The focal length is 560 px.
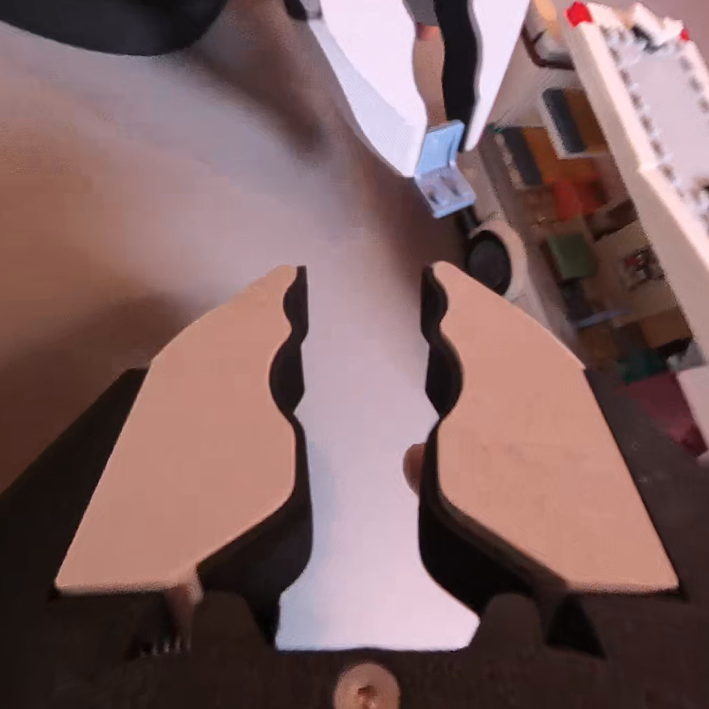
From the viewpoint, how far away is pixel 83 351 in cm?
15.3

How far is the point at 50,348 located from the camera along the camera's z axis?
0.150 metres

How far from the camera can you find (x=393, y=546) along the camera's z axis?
0.176 m

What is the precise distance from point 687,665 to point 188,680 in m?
0.048

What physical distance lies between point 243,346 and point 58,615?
0.049m

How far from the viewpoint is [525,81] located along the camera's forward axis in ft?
0.593

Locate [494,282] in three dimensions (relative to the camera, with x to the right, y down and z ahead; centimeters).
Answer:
(5.3, -2.9, 20.6)

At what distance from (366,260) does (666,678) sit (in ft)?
0.522

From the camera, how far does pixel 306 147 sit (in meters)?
0.202

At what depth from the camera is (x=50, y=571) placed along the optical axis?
0.220 ft

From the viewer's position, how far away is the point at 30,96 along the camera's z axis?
0.541 ft

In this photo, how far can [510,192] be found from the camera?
20.2 centimetres

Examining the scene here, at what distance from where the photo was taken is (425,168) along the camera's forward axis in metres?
0.171

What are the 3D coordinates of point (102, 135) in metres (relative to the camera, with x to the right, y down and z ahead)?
(-0.079, -0.070, 0.171)

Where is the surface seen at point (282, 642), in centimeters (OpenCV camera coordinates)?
(-1.8, 7.5, 15.6)
